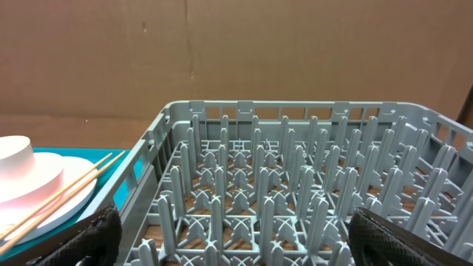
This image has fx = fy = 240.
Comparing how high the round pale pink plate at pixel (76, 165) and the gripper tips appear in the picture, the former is higher.
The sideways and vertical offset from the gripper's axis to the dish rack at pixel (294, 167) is 8.3cm to the right and 11.3cm down.
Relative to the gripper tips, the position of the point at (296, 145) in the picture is higher.
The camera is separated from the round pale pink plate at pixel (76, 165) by 39.6cm.
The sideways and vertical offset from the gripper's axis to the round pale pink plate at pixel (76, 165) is 26.5cm to the left and 14.4cm down.
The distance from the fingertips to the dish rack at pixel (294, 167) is 25.5cm.
